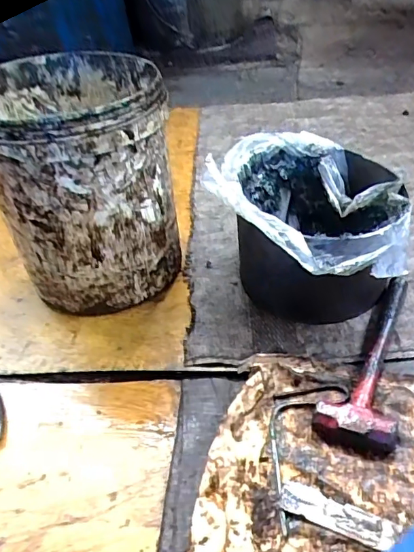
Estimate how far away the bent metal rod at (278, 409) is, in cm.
61.6
